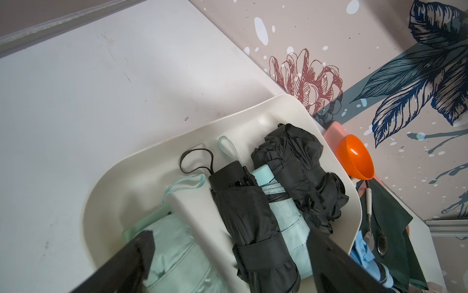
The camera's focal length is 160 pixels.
Estimate the distance from the fingertips to the black umbrella near (291, 150).
A. 62 cm B. 31 cm C. 44 cm D. 22 cm
D.
